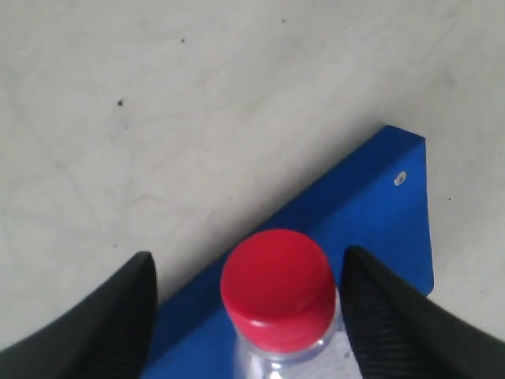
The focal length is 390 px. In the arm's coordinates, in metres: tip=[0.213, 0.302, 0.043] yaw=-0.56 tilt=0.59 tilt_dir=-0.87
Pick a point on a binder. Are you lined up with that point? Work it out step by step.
Binder: at (379, 205)
Where the gripper would land: (256, 282)
Offset right in the picture ≈ 0.086 m
Offset up in the picture ≈ -0.017 m, ignoring height (the point only appears above the landing spot because of the viewpoint)
Picture right, in the arm's axes = (cos(yaw), sin(yaw)) = (cos(-0.56), sin(-0.56)) = (0.847, -0.531)
Picture up, in the arm's axes = (-sin(yaw), cos(yaw)) = (0.531, 0.847)
Move = offset right · picture right + offset up · picture up = 0.086 · (0.847, -0.531) + (-0.017) · (0.531, 0.847) = (0.064, -0.060) m
Target = tip + move = (0.213, 0.302) + (0.064, -0.060) = (0.277, 0.242) m
Length of the move = √(0.064² + (-0.060)²) = 0.088 m
Lined up (within 0.02 m)? 0.088 ≥ 0.02, so no
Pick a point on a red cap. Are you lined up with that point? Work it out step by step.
Red cap: at (276, 288)
Where the gripper would land: (256, 282)
Offset right in the picture ≈ -0.003 m
Offset up in the picture ≈ 0.011 m
Picture right, in the arm's axes = (cos(yaw), sin(yaw)) = (cos(-0.56), sin(-0.56)) = (0.847, -0.531)
Picture up, in the arm's axes = (-sin(yaw), cos(yaw)) = (0.531, 0.847)
Move = offset right · picture right + offset up · picture up = -0.003 · (0.847, -0.531) + 0.011 · (0.531, 0.847) = (0.003, 0.011) m
Target = tip + move = (0.213, 0.302) + (0.003, 0.011) = (0.216, 0.313) m
Length of the move = √(0.003² + 0.011²) = 0.011 m
Lined up (within 0.02 m)? 0.011 < 0.02, so yes
